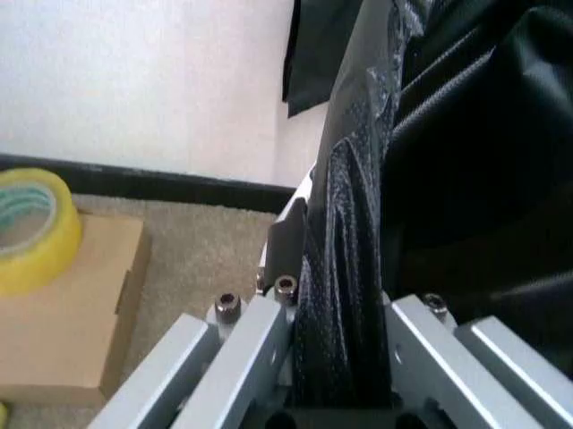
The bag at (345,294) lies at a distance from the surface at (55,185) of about 44.4 cm.
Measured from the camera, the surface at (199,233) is 51.4 cm away.
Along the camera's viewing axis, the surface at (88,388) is 31.8 cm out.
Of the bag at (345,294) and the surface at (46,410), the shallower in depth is the bag at (345,294).
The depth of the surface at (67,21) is 35.4 cm.
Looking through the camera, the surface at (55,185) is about 38.5 cm away.
